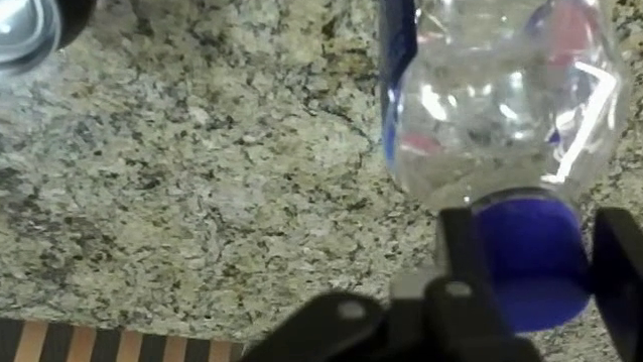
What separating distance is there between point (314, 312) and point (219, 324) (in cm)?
48.8

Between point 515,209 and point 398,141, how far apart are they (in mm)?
39

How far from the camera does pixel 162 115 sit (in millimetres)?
411

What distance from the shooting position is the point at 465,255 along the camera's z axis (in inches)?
5.54

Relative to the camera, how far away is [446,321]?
11.5 cm

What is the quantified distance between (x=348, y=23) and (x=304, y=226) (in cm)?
16.9

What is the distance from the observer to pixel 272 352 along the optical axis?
0.109 meters

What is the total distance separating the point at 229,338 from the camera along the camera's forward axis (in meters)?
0.610

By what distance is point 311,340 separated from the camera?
0.366 ft

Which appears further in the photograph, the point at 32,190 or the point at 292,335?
the point at 32,190

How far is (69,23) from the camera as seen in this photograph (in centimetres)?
21.5

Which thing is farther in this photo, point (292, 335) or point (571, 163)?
point (571, 163)

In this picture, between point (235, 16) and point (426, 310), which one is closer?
point (426, 310)

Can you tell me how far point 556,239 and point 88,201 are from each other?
1.191 ft

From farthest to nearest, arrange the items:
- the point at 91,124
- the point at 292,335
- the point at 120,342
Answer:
1. the point at 120,342
2. the point at 91,124
3. the point at 292,335

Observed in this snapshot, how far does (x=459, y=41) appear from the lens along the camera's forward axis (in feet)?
0.623

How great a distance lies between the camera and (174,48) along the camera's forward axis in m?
0.375

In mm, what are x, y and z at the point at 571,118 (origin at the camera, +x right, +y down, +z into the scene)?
(63, -16, 181)

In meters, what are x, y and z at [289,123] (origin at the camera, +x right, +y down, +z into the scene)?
(-0.017, -0.032, 0.413)

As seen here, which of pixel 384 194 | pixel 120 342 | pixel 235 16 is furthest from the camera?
pixel 120 342

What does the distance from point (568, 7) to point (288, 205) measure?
30.0 centimetres

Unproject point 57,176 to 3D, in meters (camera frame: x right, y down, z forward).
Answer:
(-0.152, -0.002, 0.452)

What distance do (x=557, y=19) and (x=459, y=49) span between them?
28mm
